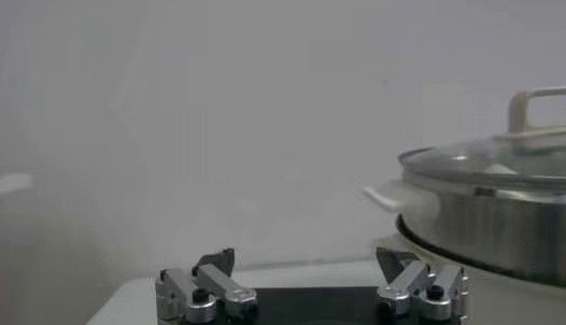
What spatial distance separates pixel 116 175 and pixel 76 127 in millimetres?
105

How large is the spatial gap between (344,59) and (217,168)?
0.291 metres

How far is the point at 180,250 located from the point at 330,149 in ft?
1.075

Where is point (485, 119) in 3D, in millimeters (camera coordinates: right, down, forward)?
(370, -77, 644)

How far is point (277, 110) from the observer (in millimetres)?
623

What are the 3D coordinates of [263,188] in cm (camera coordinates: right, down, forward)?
(-3.6, 4.7, 63.6)

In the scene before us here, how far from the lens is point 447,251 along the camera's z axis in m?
0.279

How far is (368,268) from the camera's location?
608 millimetres

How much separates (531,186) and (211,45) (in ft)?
1.699

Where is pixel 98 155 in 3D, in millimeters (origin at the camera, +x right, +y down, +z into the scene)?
(-321, -12, 617)

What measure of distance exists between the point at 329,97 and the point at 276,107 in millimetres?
96

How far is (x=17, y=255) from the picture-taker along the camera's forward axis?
0.626 m

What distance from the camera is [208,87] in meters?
0.614

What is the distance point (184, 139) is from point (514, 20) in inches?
24.39

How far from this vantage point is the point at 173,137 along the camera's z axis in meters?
0.620

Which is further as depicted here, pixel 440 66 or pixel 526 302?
pixel 440 66

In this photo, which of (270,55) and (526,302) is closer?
(526,302)

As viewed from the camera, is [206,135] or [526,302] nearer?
[526,302]

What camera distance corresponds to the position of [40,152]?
2.005 feet

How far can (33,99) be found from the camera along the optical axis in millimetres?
602

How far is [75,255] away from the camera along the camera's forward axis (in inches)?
24.87
